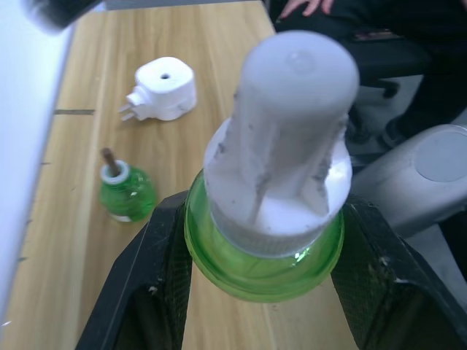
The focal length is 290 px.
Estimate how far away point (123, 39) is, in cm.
42.7
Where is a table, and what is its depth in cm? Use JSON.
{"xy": [220, 44], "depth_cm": 42.0}
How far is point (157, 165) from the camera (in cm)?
29.2
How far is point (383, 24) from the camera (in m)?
0.825
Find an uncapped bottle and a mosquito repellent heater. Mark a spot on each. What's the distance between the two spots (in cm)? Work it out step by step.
Uncapped bottle: at (125, 192), depth ≈ 22.8 cm
Mosquito repellent heater: at (162, 89), depth ≈ 29.9 cm
Offset across the image ≈ 10.3 cm
Depth offset = 29.9 - 22.8 = 7.1 cm
Distance = √(offset across the image² + depth offset²) = √(10.3² + 7.1²) = 12.5 cm
